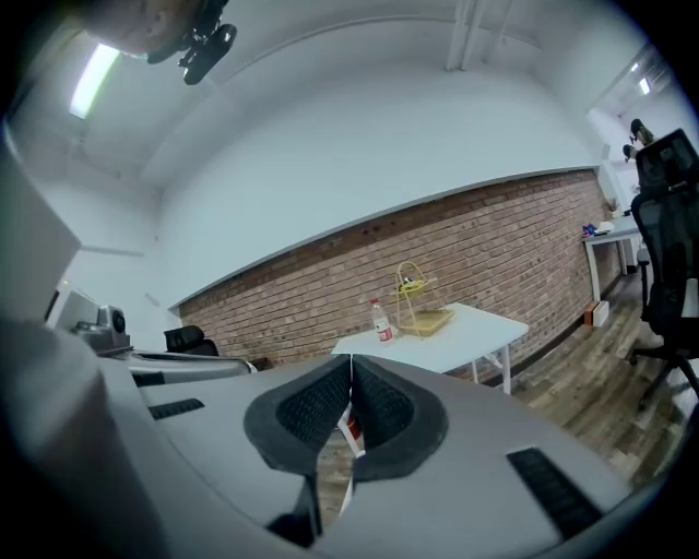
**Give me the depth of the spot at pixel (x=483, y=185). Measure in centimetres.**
87.8 centimetres.

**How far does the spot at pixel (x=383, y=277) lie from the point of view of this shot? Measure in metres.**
1.062 metres.

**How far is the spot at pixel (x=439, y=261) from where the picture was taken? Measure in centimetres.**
100.2 centimetres.

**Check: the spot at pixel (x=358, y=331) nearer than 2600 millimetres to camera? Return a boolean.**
True

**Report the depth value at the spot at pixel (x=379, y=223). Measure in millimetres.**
1075 millimetres.

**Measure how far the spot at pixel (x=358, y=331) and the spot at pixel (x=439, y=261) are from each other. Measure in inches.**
27.9 inches.

